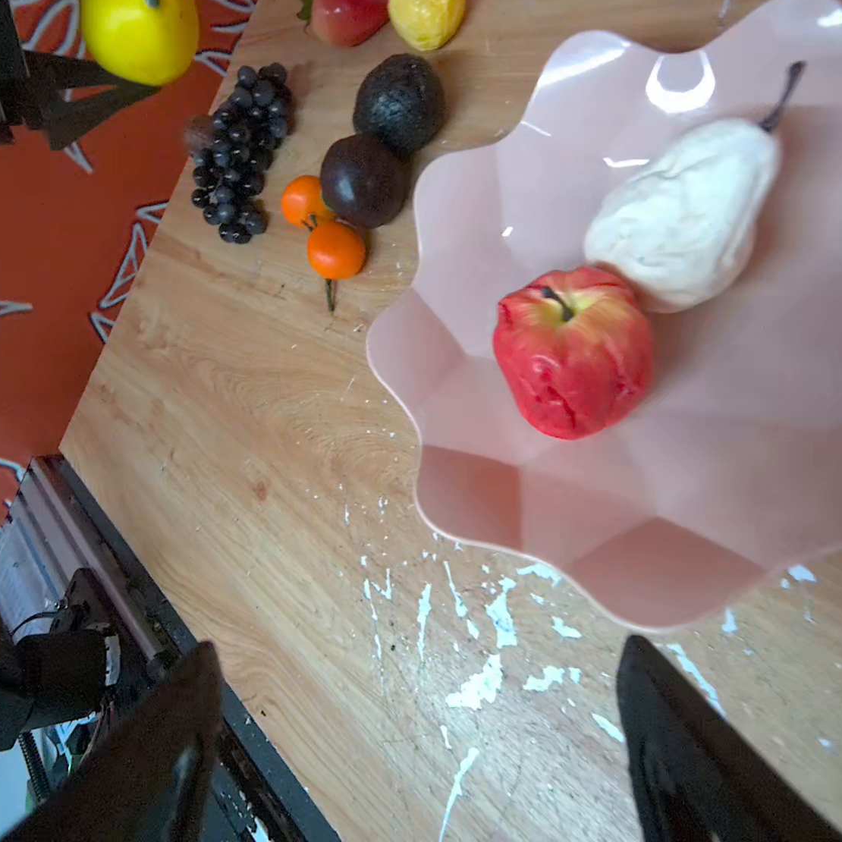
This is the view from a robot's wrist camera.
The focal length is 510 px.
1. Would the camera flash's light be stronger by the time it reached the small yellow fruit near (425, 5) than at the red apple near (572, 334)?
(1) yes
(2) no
(2)
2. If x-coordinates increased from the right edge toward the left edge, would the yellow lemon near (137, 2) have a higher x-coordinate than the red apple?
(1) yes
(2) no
(1)
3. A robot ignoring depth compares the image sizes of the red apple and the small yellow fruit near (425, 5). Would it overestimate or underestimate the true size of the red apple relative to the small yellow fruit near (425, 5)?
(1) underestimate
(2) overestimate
(2)
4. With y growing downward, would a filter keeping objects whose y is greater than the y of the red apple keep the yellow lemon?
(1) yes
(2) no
(2)
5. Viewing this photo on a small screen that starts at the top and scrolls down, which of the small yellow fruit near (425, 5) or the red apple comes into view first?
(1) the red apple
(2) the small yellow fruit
(2)
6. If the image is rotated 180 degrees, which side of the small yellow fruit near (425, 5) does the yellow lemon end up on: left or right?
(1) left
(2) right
(2)
